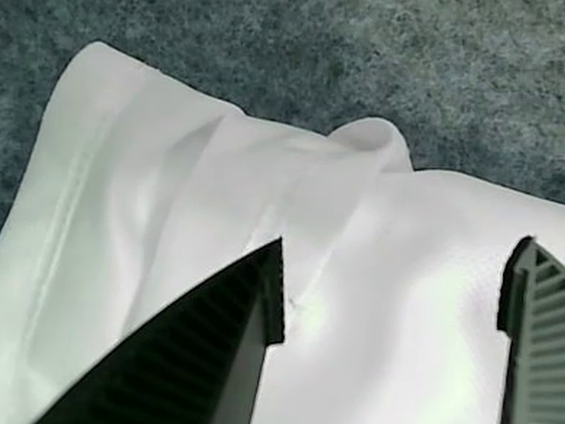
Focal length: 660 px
(1) depth from camera for the surface at column 559, row 168
Solution: I'd say 16.9 cm.
(2) How far off is the surface at column 276, row 303 from whoever took this picture?
Solution: Estimated at 12.7 cm.
(3) how far away is the surface at column 360, row 181 from the camera in this shot
Solution: It's 16.1 cm away.
(4) How far is the surface at column 380, row 120 from where the picture was taken?
Solution: Roughly 16.2 cm.
(5) What distance is there between the surface at column 473, row 206 and the surface at column 276, row 303?
Solution: Looks like 6.3 cm.
(6) What distance is the surface at column 473, row 206 from the camera at?
Solution: Somewhere near 16.3 cm.
(7) Less than 35 cm between the lens and the surface at column 90, row 123? Yes or no?
Solution: yes
